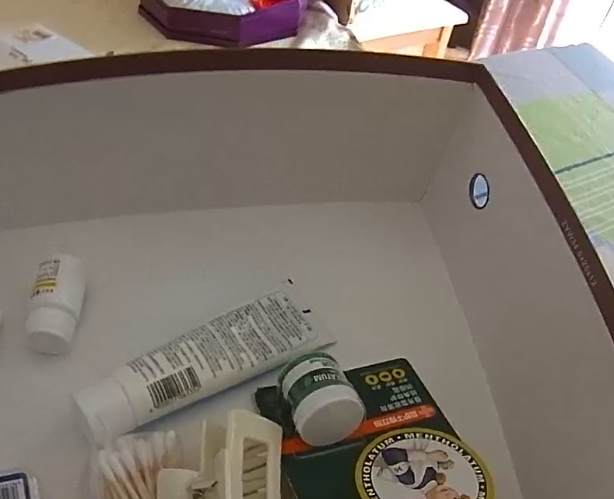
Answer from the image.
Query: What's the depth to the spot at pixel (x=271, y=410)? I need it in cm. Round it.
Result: ~27 centimetres
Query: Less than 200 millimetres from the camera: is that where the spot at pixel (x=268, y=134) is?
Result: no
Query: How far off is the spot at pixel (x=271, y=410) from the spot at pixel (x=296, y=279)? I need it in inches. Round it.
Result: ~3 inches
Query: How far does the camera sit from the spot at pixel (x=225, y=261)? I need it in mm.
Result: ~331 millimetres
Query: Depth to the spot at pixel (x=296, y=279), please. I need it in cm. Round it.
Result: ~33 centimetres
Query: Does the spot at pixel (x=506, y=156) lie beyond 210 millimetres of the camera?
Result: yes
